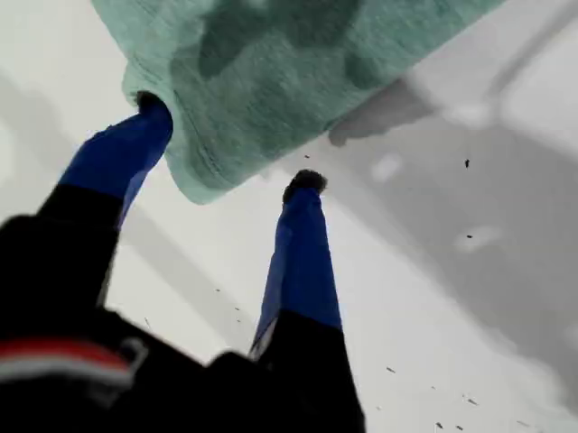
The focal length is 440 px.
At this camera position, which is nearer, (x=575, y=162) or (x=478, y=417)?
(x=575, y=162)

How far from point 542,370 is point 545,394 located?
17mm

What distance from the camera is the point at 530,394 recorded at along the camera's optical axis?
0.197 meters

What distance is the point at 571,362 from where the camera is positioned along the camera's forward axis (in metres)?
0.177

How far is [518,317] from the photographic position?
17.3 cm

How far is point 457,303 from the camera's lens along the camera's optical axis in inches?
7.07

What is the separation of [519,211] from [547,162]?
0.019 meters

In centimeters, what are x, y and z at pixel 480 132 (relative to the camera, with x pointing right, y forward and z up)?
(5.9, 13.5, 2.6)

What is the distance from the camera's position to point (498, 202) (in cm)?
14.6

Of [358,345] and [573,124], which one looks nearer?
[573,124]

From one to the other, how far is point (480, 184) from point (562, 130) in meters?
0.027

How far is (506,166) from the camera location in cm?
13.8

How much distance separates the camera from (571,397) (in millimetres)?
189

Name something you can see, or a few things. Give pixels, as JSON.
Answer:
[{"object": "tshirt", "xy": [271, 81]}]

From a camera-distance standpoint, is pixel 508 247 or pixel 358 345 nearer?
pixel 508 247

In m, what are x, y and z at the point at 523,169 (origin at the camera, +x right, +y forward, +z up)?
(0.073, 0.137, 0.015)

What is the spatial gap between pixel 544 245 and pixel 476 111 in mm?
53

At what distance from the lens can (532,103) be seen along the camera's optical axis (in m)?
0.126
